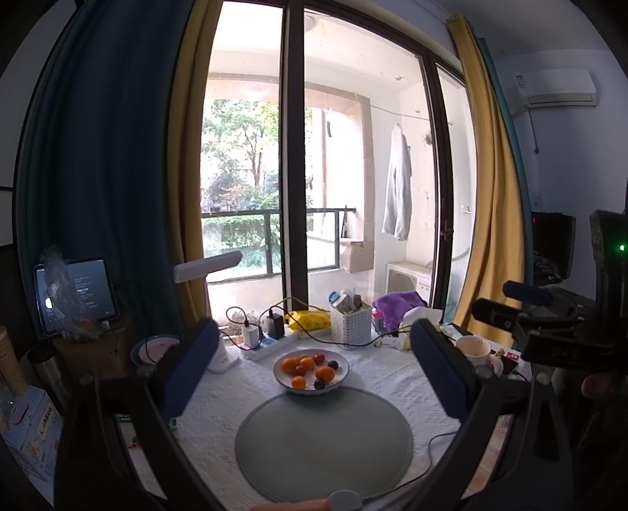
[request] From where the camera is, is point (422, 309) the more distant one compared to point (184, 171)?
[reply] Yes
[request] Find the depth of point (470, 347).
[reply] 46.8 centimeters
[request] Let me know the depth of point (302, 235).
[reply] 77.0 centimeters
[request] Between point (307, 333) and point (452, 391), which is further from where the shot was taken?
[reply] Point (307, 333)
